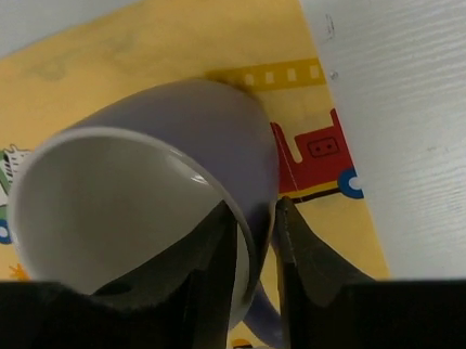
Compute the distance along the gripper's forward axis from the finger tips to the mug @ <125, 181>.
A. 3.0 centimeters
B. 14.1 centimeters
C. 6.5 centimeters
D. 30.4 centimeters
A
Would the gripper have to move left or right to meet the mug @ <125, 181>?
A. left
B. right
A
